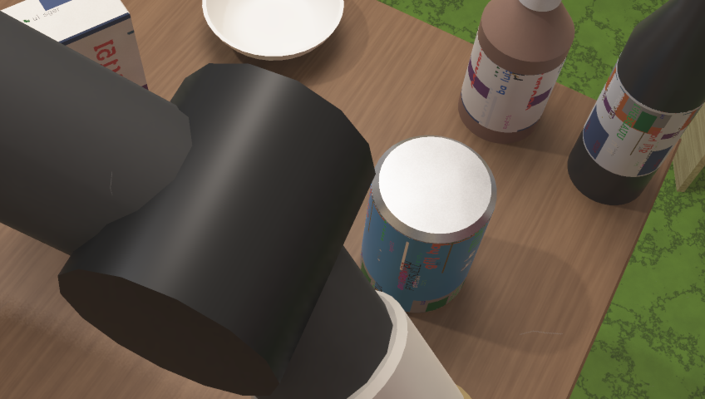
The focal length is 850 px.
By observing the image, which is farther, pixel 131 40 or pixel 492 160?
pixel 492 160

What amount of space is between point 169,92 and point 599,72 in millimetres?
1258

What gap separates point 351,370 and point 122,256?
0.098 meters

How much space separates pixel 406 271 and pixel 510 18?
182 millimetres

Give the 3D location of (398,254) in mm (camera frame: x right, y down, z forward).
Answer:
(27, 33, 505)

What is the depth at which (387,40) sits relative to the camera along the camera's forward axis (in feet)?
2.268

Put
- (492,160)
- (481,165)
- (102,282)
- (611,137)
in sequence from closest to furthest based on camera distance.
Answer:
(102,282), (481,165), (611,137), (492,160)

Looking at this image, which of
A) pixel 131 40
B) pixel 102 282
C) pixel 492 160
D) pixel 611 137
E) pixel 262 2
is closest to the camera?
pixel 102 282

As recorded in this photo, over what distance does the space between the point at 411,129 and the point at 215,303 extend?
0.413 metres

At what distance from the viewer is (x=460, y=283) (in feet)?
1.825

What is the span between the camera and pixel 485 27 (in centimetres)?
57.3

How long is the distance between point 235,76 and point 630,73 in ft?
1.030

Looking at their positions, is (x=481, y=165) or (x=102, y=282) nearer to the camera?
(x=102, y=282)

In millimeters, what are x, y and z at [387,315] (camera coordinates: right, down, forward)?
(14, 45, 333)

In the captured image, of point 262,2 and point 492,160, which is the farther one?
point 262,2

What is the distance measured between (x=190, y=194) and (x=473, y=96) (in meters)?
0.389

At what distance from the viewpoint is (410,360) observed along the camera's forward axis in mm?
325

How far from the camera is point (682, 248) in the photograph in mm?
1528

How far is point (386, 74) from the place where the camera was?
2.210ft

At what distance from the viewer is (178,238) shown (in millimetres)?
259

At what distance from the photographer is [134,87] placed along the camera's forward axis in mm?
284

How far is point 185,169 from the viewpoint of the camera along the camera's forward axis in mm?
271

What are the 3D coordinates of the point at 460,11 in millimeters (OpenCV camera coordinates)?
(226, -395, 1783)
